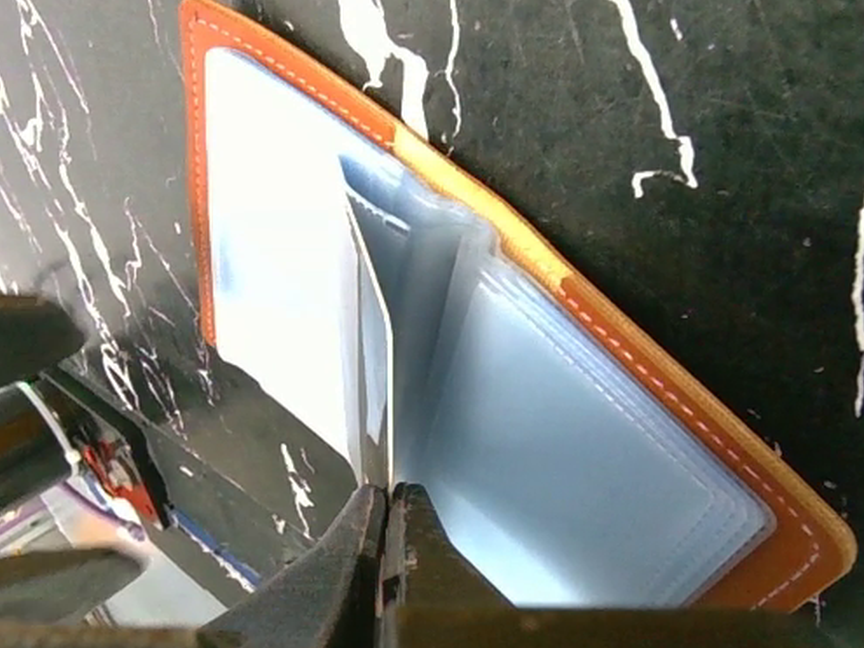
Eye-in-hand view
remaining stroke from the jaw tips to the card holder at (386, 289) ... 3 centimeters.
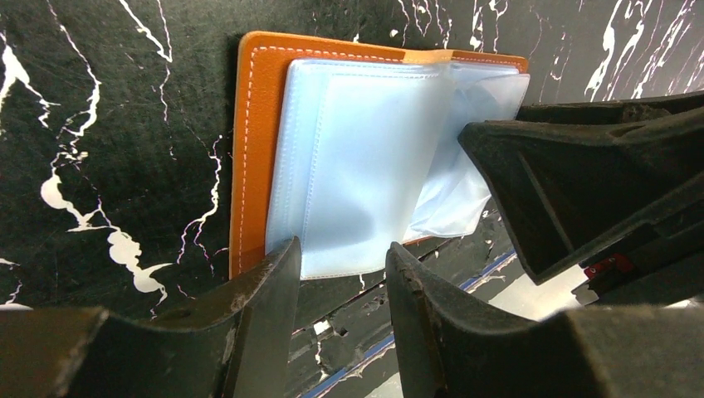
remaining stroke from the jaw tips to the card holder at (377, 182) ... 2 centimeters.
